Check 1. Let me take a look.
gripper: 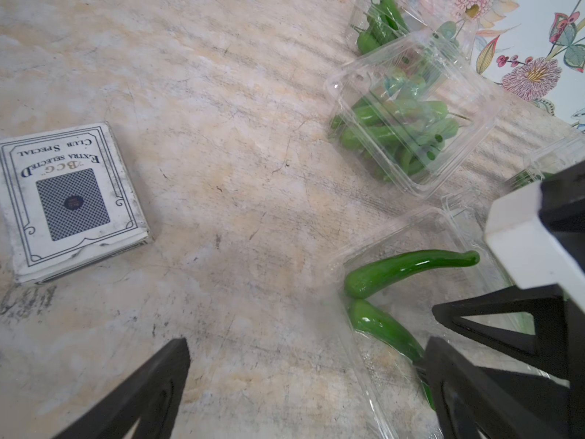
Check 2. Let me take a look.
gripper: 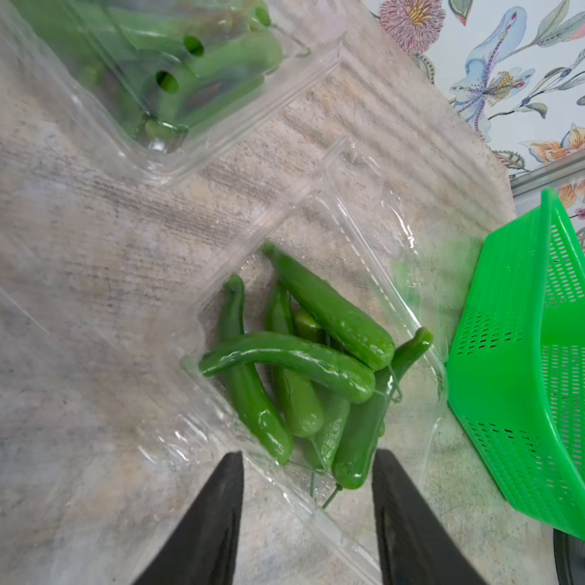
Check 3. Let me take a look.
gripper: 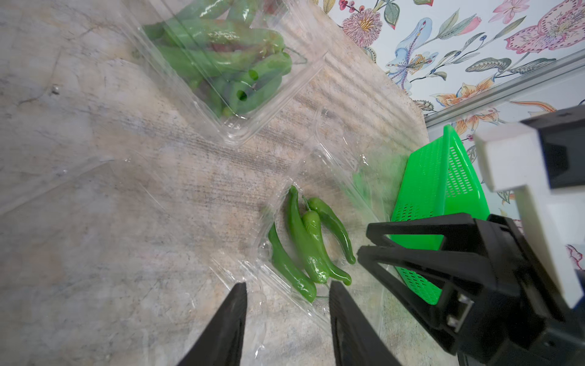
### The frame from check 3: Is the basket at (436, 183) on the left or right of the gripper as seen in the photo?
right

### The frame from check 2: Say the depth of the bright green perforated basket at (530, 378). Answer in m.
around 0.247 meters

